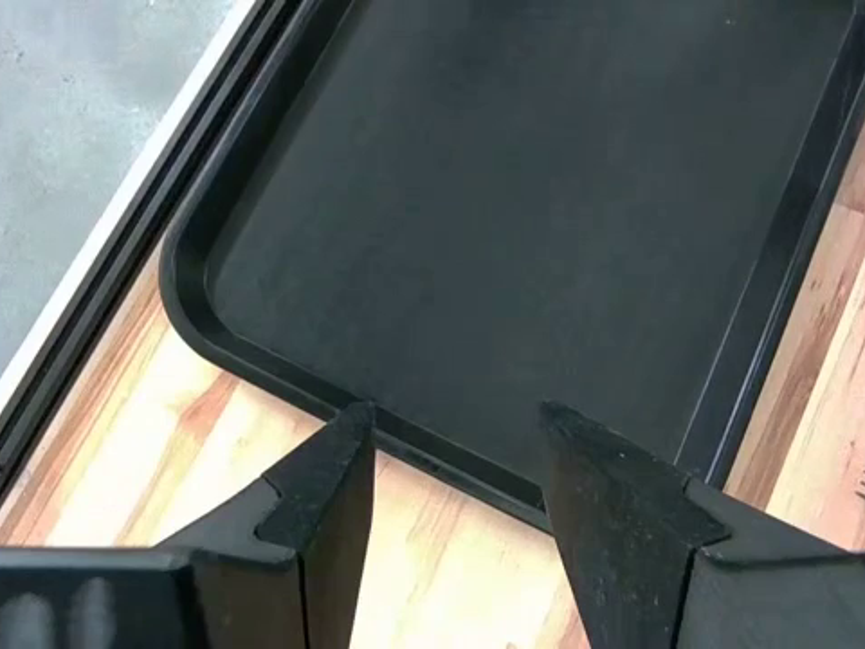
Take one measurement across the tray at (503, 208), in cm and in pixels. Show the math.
True size ≈ 35.9 cm
Edges: (251, 84), (795, 292)
Apparent size = √((795 − 251)² + (292 − 84)²) = 582 px
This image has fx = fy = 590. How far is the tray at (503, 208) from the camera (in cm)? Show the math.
Distance = focal length × true size / apparent size = 590 × 35.9 / 582 = 36.4 cm
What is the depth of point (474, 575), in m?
0.34
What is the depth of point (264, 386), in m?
0.34
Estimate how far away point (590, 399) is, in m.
0.35
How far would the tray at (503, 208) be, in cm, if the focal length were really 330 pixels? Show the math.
Distance = focal length × true size / apparent size = 330 × 35.9 / 582 = 20.4 cm
